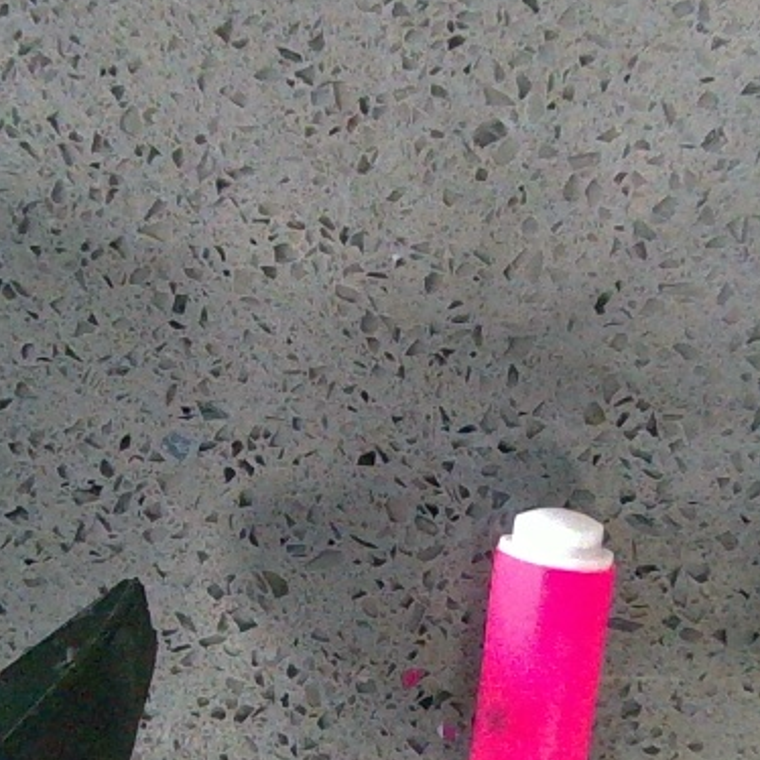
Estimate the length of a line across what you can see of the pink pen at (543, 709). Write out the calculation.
Physical size ≈ 1.5 cm
Edge pixels: (478, 702), (593, 716)
Size in the image = √((593 - 478)² + (716 - 702)²) = 116 px
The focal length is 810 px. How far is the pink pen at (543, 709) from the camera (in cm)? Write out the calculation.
Distance from the camera = focal length × physical size / size in the image = 810 × 1.5 / 116 = 10.5 cm
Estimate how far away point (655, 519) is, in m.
0.111
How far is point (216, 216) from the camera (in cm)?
11.3
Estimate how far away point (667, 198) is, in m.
0.110
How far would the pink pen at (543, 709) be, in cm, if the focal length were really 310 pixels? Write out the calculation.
Distance from the camera = focal length × physical size / size in the image = 310 × 1.5 / 116 = 4.0 cm
